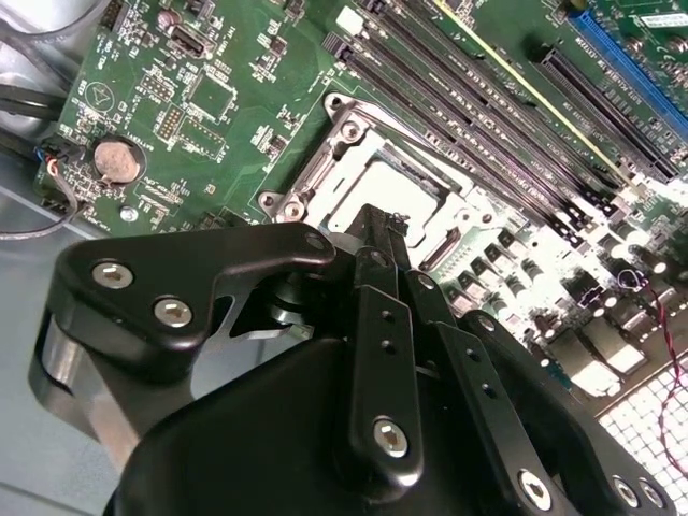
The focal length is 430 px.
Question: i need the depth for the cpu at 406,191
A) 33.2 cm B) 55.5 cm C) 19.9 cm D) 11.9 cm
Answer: C

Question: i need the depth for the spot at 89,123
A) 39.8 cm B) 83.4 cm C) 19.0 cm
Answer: C

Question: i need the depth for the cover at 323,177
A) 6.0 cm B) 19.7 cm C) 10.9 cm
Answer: B

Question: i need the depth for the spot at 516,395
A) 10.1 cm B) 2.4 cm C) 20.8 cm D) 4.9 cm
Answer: A

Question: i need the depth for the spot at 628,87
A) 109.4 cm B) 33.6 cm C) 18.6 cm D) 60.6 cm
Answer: C

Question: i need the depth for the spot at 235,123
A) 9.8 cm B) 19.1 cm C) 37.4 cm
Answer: B

